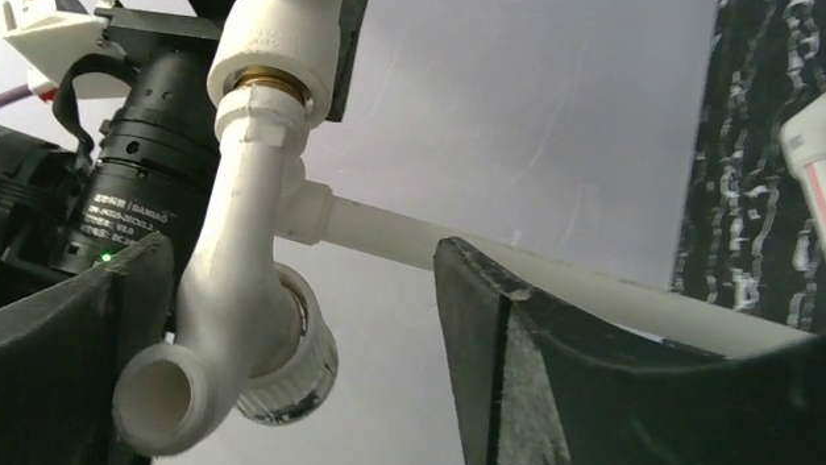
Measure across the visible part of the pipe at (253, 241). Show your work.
Real size ≈ 9.4 cm
Edge pixels: (175, 453), (302, 110)
Size in the image = √((302 - 175)² + (453 - 110)²) = 366 px
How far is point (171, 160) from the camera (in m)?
0.224
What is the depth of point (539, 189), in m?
0.627
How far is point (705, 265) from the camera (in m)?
0.512
